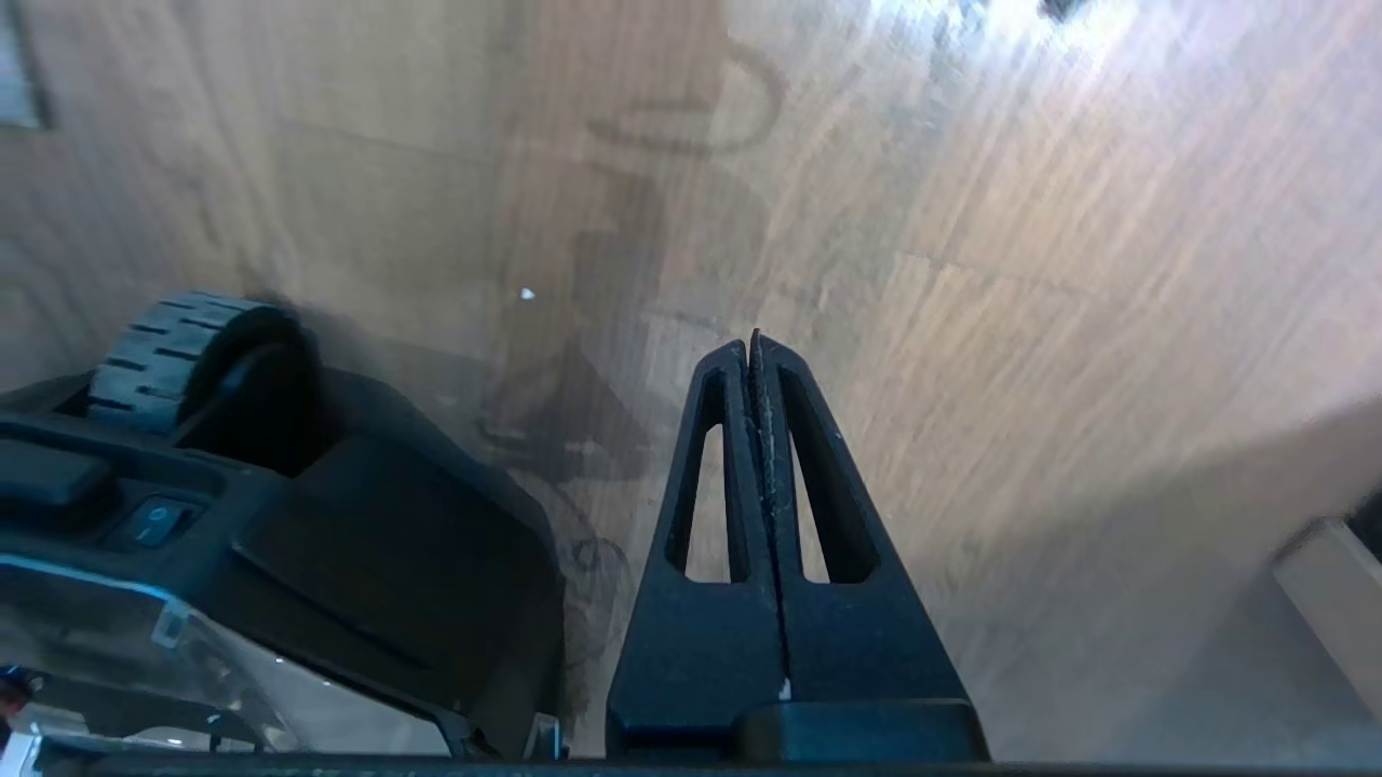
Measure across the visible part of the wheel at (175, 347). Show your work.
Physical size ~ 6.3 cm
Endpoints: (149, 310), (210, 396)
Size in pixels = sqrt((210 - 149)**2 + (396 - 310)**2) = 105 px
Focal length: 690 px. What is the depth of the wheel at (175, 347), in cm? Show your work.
Depth = focal length * physical size / size in pixels = 690 * 6.3 / 105 = 41.4 cm
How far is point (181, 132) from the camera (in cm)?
43.1
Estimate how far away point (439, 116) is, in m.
0.408
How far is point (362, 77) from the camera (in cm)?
40.0
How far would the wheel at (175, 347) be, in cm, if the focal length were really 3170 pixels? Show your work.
Depth = focal length * physical size / size in pixels = 3170 * 6.3 / 105 = 190.2 cm
